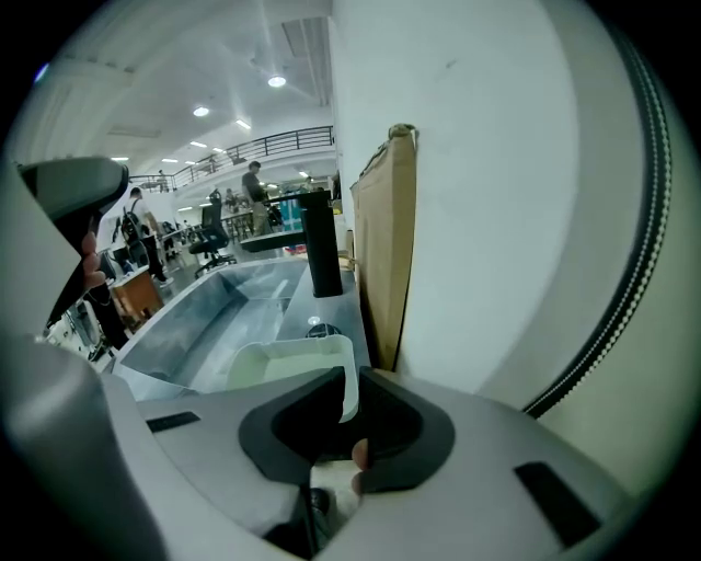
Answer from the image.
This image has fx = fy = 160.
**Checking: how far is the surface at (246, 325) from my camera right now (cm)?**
Looks like 42.2 cm.

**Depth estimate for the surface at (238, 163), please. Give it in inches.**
184.6 in or so.

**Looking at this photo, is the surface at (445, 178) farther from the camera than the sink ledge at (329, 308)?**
Nope

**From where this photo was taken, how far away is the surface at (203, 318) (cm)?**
39.9 cm, roughly.

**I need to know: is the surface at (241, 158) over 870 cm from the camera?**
Nope

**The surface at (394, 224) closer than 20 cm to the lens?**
Yep

